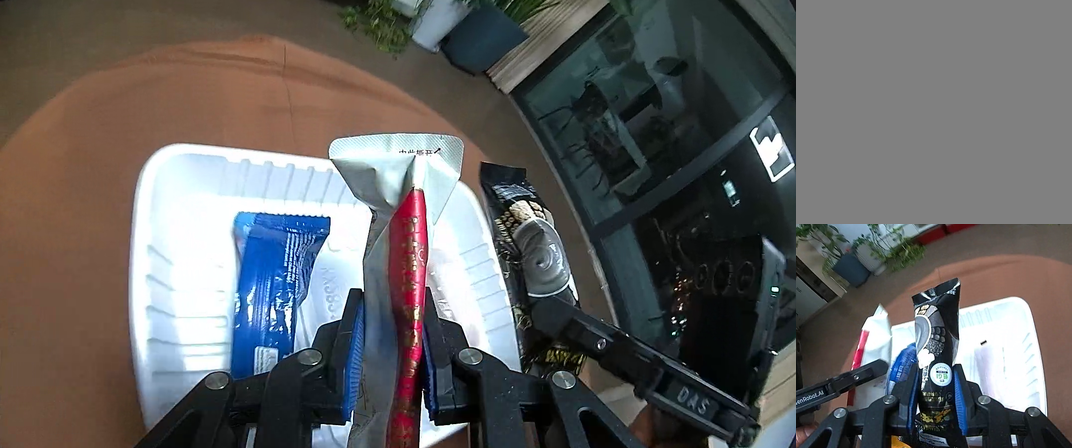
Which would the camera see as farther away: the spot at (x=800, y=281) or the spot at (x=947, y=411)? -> My answer is the spot at (x=800, y=281).
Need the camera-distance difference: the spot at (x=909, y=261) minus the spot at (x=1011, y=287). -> Approximately 1.452 m.
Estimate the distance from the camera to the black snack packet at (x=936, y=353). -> It's roughly 0.106 m from the lens.
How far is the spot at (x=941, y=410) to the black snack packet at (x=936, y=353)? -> ~0.037 m
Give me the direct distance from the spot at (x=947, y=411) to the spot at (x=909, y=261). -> Looks like 1.855 m.
